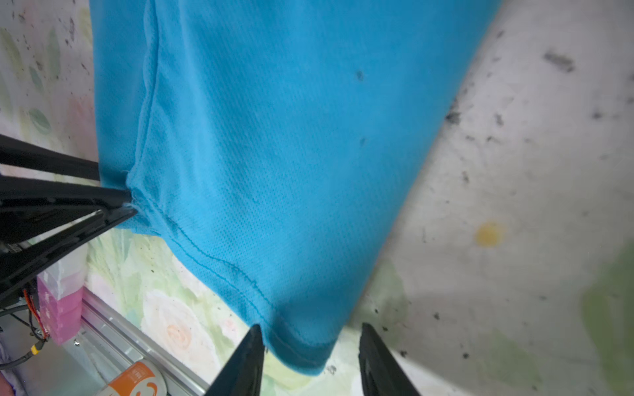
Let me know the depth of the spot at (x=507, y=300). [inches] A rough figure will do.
That's 3 inches.
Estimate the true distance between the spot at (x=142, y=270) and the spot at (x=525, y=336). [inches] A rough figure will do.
About 9 inches, straight-line.
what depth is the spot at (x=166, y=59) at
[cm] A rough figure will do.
Approximately 10 centimeters.
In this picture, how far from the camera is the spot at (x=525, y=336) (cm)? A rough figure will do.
8 centimeters or so.
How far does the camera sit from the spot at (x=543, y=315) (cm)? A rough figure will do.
7 centimeters, roughly.
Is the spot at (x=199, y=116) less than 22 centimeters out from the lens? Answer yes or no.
Yes
